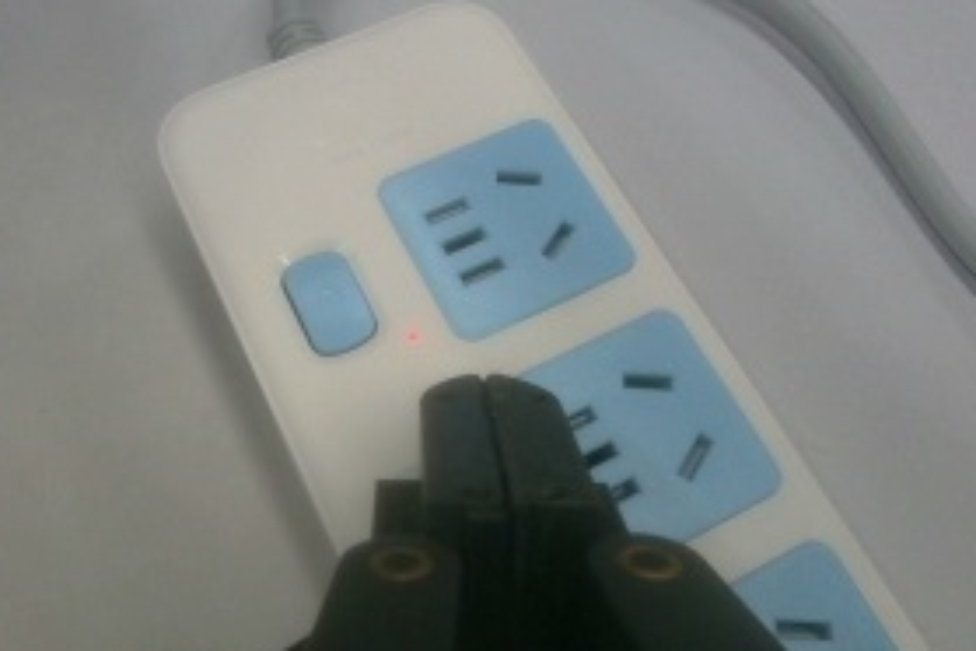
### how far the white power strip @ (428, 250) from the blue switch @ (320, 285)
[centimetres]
The distance of the white power strip @ (428, 250) from the blue switch @ (320, 285) is about 1.9 centimetres.

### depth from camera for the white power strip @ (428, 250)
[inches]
From where the picture was taken, the white power strip @ (428, 250) is about 5.0 inches away.

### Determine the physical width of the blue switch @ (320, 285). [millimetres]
Side to side, the width of the blue switch @ (320, 285) is about 11 millimetres.

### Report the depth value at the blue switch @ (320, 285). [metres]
Relative to the camera, the blue switch @ (320, 285) sits at a depth of 0.125 metres.

